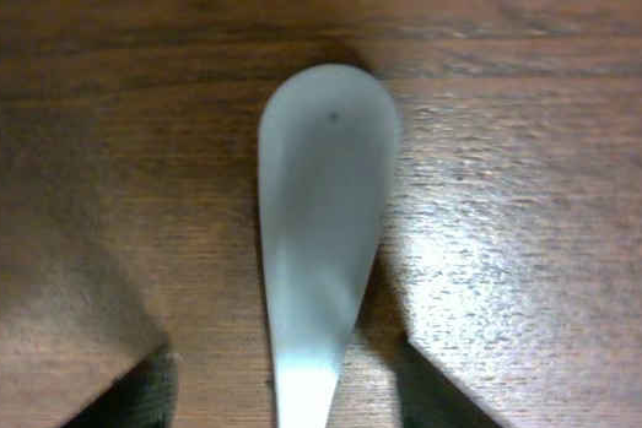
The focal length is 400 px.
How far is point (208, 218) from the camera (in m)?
0.078
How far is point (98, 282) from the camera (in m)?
0.086
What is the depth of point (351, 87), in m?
0.060
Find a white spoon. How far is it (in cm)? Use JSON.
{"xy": [329, 123], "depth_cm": 6.1}
